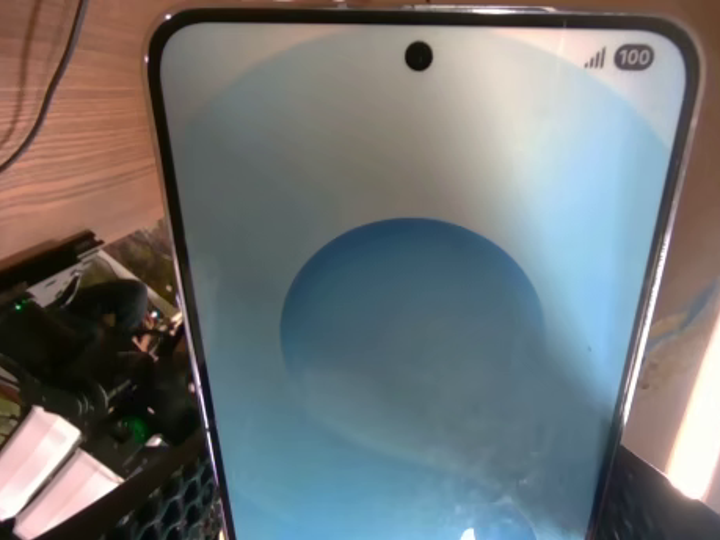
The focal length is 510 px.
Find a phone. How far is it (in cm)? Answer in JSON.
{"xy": [422, 156], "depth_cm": 6.8}
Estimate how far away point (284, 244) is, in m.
0.073
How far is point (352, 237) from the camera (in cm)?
7.2
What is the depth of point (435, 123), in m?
0.066
